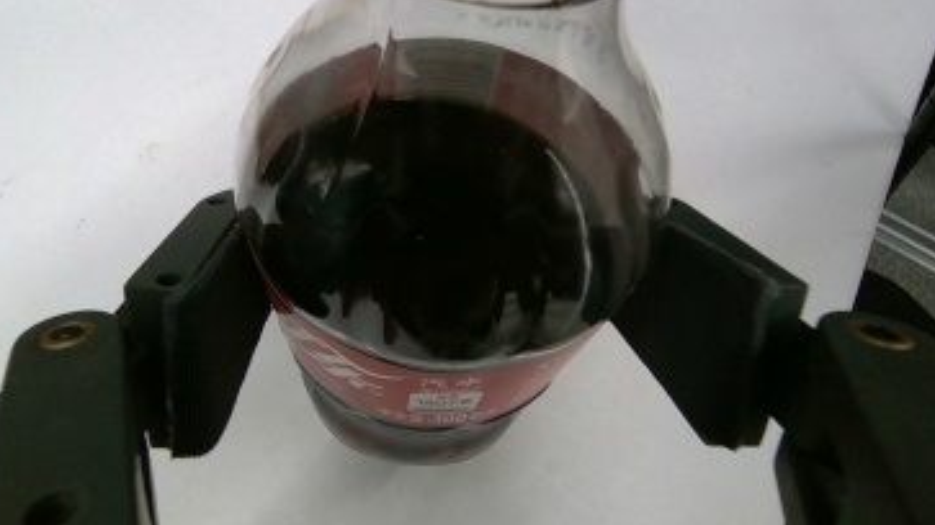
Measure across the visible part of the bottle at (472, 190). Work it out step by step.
Physical span ~ 6.4 cm
Edges: (237, 176), (666, 203)
Span in pixels = sqrt((666 - 237)**2 + (203 - 176)**2) = 430 px
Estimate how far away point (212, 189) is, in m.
0.240
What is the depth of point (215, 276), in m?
0.079
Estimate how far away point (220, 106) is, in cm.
26.4
